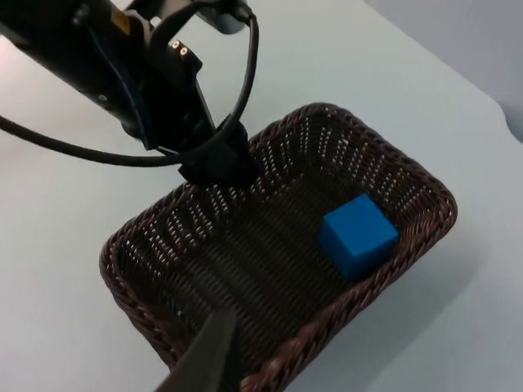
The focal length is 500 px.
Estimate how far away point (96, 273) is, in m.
0.489
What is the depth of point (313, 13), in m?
0.710
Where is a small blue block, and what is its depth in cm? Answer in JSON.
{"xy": [356, 237], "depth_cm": 44.3}
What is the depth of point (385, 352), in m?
0.455
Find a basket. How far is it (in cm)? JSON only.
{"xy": [209, 249], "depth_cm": 49.5}
